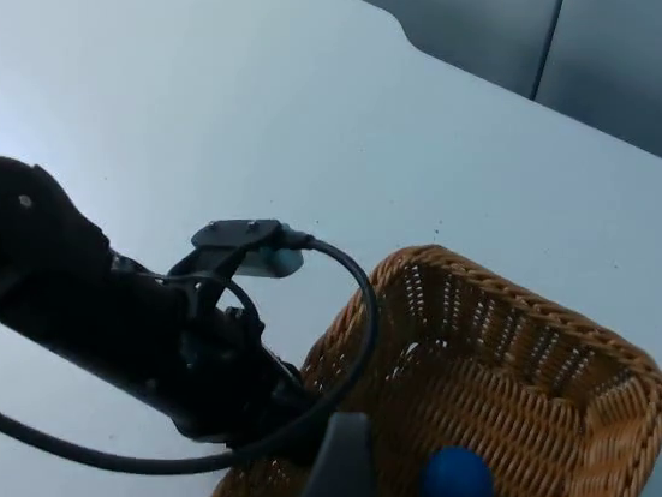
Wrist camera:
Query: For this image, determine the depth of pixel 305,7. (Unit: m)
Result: Around 0.768 metres.
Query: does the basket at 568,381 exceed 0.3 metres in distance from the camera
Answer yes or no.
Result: Yes.
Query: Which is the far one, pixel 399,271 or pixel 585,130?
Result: Pixel 585,130.
